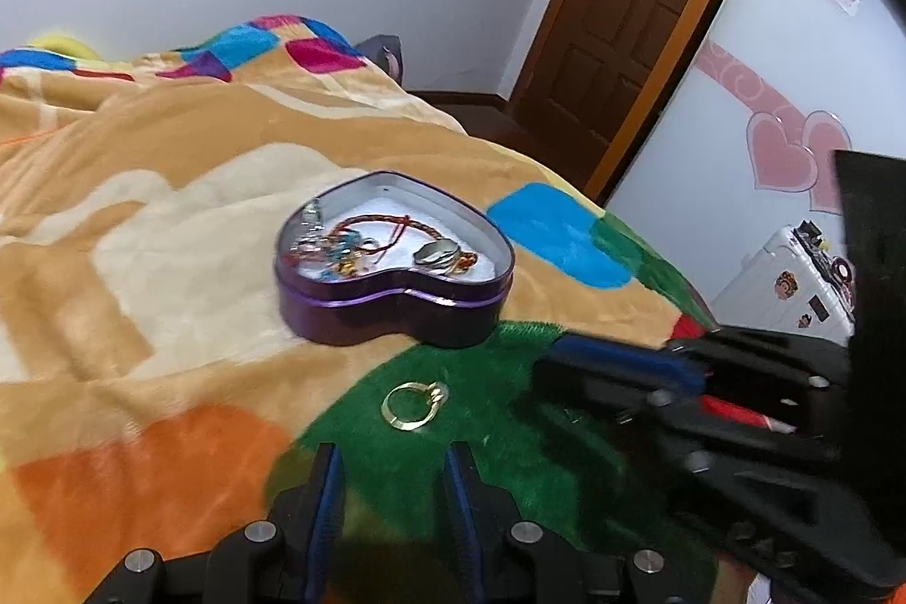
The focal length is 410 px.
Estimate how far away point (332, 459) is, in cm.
11.0
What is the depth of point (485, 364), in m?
0.172
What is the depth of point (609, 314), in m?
0.201
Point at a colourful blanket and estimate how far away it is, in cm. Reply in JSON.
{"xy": [100, 384], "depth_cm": 12.5}
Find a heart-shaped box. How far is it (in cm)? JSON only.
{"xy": [388, 297], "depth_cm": 15.6}
